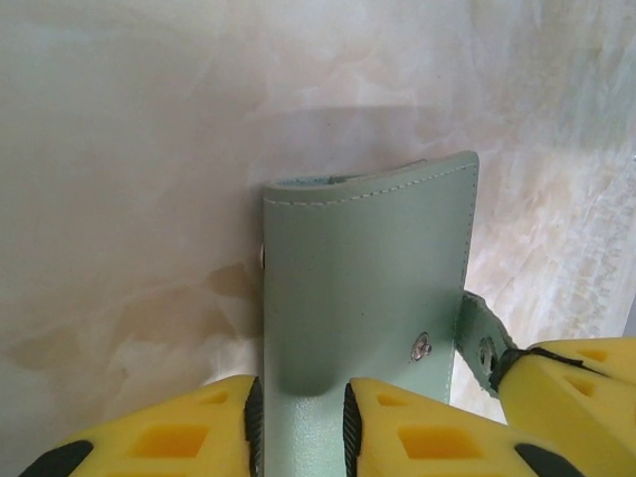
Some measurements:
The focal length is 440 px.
1. Check the photo: how much farther is pixel [570, 35] than pixel [328, 230]? Reply in plain English.
My estimate is 4.2 inches.
2. How far is pixel [570, 35] located from pixel [145, 413]? Reply in plain English.
I'd say 8.7 inches.
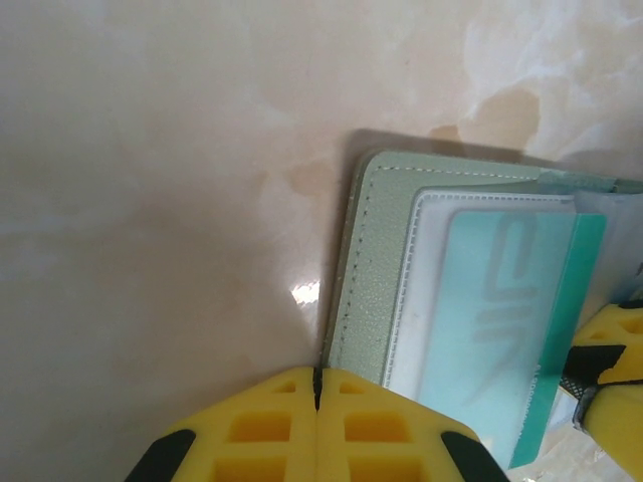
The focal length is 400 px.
3. Check the photo: how much farther is pixel [618, 278] than pixel [534, 229]? Reply in plain English.
My estimate is 1.6 inches.
4. How far is pixel [489, 434] located from pixel [400, 77]? Reply in plain English.
I'd say 4.2 inches.
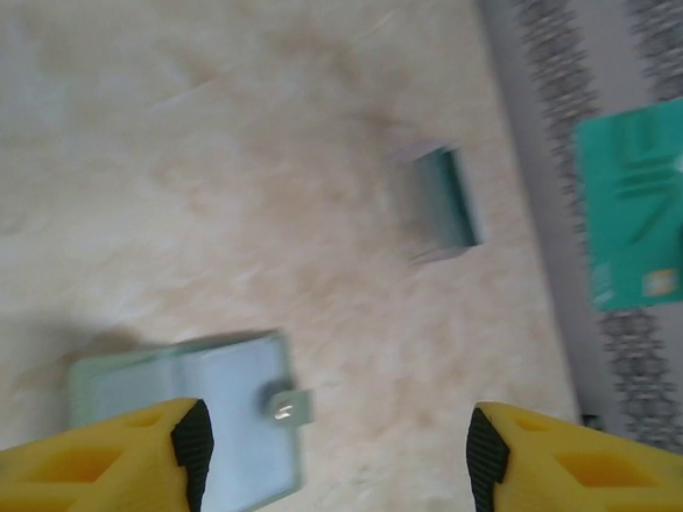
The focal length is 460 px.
5. Check the photo: how much farther is pixel [423, 103] than pixel [71, 84]? Reply in plain English.
My estimate is 10.5 inches.
6. How far is pixel [71, 84] located from pixel [423, 103]? Reply in plain English.
I'd say 14.5 inches.
